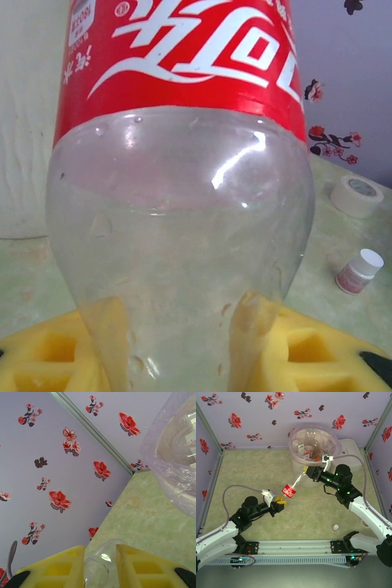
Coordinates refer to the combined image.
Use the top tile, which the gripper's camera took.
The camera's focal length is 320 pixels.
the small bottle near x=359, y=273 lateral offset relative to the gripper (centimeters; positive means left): -20
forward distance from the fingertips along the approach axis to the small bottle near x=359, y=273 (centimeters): 20
